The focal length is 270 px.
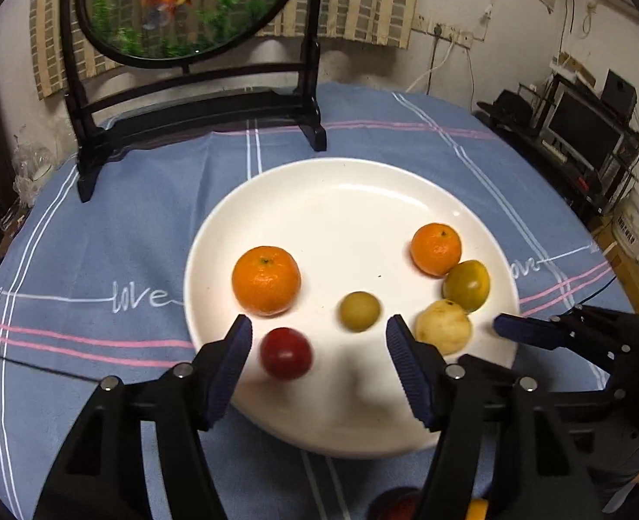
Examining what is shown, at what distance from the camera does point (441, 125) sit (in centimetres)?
40.6

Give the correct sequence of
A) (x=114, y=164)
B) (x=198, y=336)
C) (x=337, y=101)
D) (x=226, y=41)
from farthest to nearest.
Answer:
(x=337, y=101) → (x=114, y=164) → (x=226, y=41) → (x=198, y=336)

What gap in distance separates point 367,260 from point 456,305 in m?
0.084

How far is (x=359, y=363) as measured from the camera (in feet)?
0.546

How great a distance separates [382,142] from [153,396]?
0.381 m

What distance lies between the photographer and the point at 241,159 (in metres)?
0.306

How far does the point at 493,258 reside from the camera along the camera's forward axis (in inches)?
7.93

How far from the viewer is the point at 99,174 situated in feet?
0.913

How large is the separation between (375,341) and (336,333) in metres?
0.028

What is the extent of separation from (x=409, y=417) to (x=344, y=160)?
0.762 feet

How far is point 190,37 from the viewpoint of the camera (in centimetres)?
21.5

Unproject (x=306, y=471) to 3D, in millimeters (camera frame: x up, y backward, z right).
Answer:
(-124, -120, -7)

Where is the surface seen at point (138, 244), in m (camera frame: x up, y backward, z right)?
(0.012, -0.201, -0.163)

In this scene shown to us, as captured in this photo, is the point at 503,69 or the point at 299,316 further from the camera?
the point at 503,69

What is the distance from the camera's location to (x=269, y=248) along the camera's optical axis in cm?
17.0

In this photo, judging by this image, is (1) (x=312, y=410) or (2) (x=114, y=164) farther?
(2) (x=114, y=164)

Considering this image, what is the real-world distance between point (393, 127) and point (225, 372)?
417 millimetres

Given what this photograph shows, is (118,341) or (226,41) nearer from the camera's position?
(118,341)

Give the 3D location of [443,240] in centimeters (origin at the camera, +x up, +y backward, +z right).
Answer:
(1.5, -19.4, 9.7)

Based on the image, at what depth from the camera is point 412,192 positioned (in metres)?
0.252

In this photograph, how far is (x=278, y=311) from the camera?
168mm

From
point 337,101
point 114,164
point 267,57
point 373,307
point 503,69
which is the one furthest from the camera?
point 503,69

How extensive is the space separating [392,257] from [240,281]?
0.421 ft
